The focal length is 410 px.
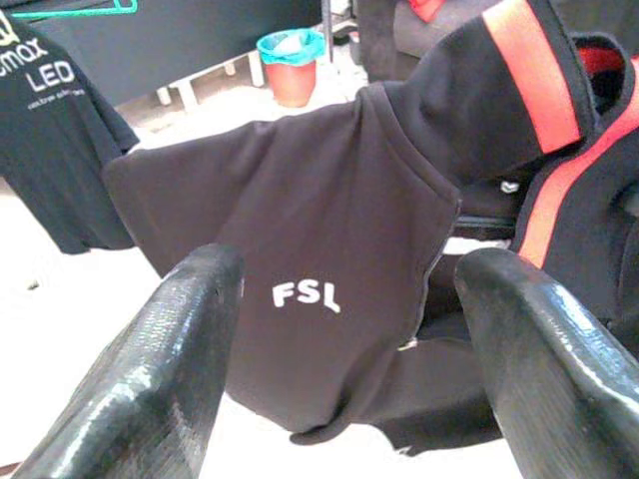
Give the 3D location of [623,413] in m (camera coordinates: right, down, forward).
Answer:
(0.041, 0.024, 0.054)

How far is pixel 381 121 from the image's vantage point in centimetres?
19.6

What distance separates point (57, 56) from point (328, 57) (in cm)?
68.4

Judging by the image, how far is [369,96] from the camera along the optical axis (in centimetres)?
19.8

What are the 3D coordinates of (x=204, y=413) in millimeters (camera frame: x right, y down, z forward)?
(-20, 31, 70)

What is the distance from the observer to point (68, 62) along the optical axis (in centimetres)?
68.3

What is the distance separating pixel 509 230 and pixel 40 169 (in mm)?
927

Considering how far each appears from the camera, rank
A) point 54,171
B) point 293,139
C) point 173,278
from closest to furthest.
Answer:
point 173,278, point 293,139, point 54,171

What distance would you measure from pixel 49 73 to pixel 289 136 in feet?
2.271

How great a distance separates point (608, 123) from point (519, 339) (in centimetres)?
13.2

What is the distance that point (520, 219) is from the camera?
0.641ft

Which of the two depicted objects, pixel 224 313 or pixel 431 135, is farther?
pixel 431 135

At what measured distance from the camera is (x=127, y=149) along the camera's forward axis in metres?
0.808

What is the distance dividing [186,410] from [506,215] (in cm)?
18.8

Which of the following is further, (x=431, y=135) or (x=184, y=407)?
(x=431, y=135)

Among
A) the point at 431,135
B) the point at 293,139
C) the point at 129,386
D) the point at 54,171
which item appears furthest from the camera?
the point at 54,171

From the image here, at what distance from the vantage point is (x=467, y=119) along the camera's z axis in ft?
0.564

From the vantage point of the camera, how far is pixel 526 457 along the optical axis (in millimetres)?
72

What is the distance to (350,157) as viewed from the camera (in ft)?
0.703

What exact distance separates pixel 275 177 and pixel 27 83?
724mm

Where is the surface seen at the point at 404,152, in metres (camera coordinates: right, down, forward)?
(0.041, -0.041, 0.192)

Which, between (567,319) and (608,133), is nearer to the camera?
(567,319)

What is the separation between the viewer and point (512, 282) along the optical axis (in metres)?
0.078
